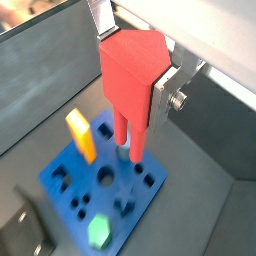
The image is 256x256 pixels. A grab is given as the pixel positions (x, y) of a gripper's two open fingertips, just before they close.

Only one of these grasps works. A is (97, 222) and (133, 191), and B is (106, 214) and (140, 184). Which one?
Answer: B

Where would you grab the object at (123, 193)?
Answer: [[119, 185], [131, 217]]

